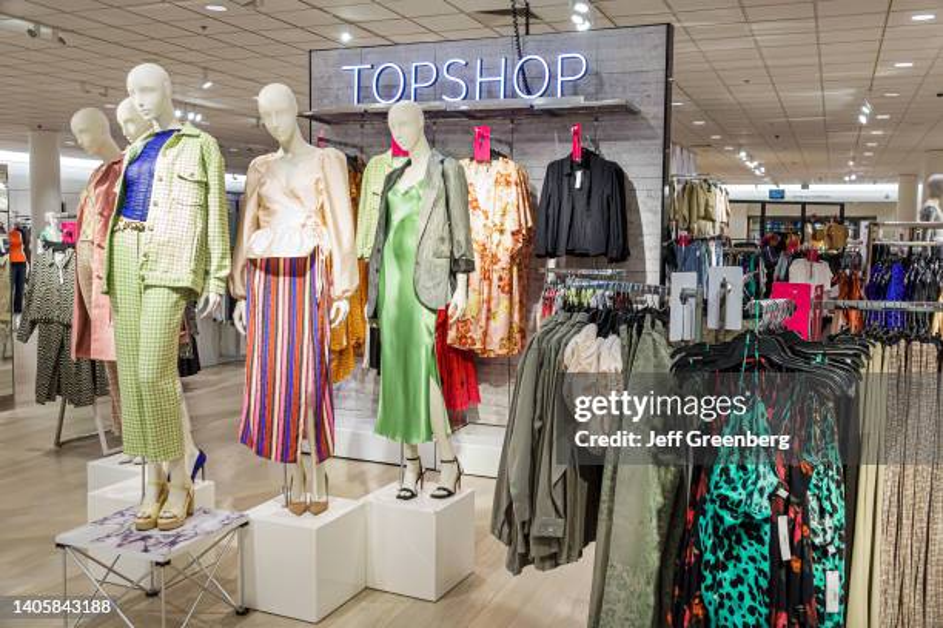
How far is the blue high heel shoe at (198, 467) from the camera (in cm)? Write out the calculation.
Edges: (203, 450), (193, 482)
Physical size across the view ≈ 13.9 cm
Size in the image = √((203 − 193)² + (482 − 450)²) = 34 px
Focal length ≈ 890 px
Distance = focal length × physical size / size in the image = 890 × 13.9 / 34 = 363.9 cm
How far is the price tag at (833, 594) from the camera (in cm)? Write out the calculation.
Edges: (832, 570), (832, 613)
Physical size across the view ≈ 10.9 cm
Size in the image = 613 − 570 = 43 px
Distance = focal length × physical size / size in the image = 890 × 10.9 / 43 = 225.6 cm
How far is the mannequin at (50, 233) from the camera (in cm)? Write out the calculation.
Edges: (49, 211), (48, 247)
Physical size across the view ≈ 25.3 cm
Size in the image = √((49 − 48)² + (247 − 211)²) = 36 px
Distance = focal length × physical size / size in the image = 890 × 25.3 / 36 = 625.5 cm
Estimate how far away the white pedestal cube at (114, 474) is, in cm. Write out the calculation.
Edges: (86, 481), (142, 463)
Physical size across the view ≈ 27.5 cm
Size in the image = √((142 − 86)² + (481 − 463)²) = 59 px
Distance = focal length × physical size / size in the image = 890 × 27.5 / 59 = 414.8 cm
